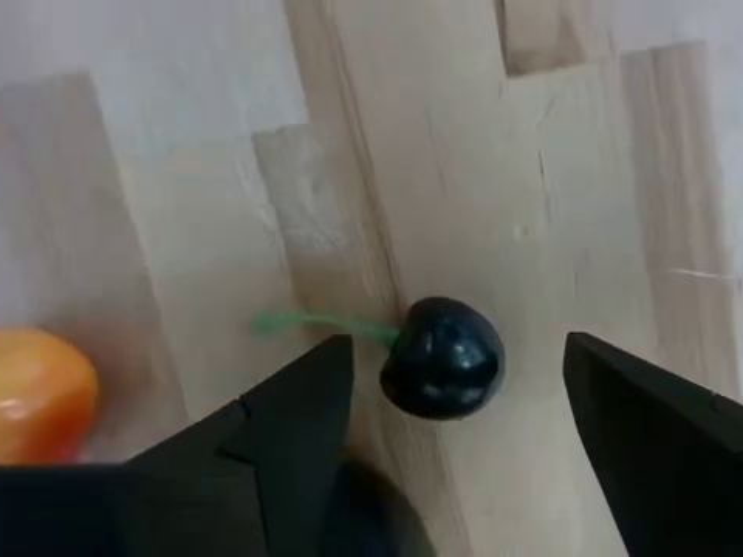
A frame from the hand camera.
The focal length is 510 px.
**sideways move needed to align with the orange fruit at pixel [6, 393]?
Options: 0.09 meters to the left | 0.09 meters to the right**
0.09 meters to the left

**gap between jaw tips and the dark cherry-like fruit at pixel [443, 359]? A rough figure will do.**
0.01 meters

